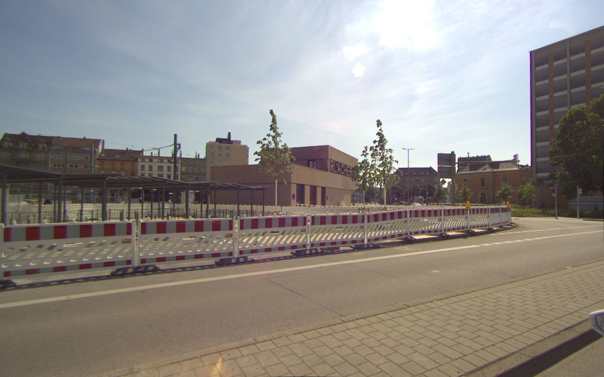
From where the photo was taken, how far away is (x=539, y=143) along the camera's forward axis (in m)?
75.3

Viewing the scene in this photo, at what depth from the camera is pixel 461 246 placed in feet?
30.8

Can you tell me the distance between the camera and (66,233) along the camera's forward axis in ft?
19.6

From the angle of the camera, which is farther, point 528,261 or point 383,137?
point 383,137

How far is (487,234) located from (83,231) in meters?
13.8

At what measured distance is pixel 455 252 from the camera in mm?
8096

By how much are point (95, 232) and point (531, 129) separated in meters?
94.1

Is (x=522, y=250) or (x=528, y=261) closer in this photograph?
(x=528, y=261)

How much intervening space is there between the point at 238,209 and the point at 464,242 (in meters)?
18.1

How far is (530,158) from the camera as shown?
76.9 meters

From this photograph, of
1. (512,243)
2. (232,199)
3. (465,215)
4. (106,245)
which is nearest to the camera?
(512,243)

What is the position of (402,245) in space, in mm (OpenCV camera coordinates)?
(3060, 1658, 9676)

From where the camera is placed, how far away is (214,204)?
85.4ft

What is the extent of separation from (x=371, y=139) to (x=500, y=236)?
820 centimetres

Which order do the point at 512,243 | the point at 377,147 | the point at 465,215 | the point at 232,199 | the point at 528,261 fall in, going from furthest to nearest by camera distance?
the point at 232,199 > the point at 377,147 > the point at 465,215 > the point at 512,243 > the point at 528,261

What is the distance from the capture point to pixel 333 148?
37.4 meters

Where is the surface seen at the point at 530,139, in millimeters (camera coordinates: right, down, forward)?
(56166, -12384, 76855)

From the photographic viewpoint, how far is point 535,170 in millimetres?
76091

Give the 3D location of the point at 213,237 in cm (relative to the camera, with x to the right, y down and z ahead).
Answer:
(-317, 157, 1078)

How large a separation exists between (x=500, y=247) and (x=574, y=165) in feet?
186

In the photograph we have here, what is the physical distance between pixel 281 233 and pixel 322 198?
22.1 metres

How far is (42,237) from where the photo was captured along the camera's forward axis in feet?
19.2

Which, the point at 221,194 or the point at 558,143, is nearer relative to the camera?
the point at 221,194
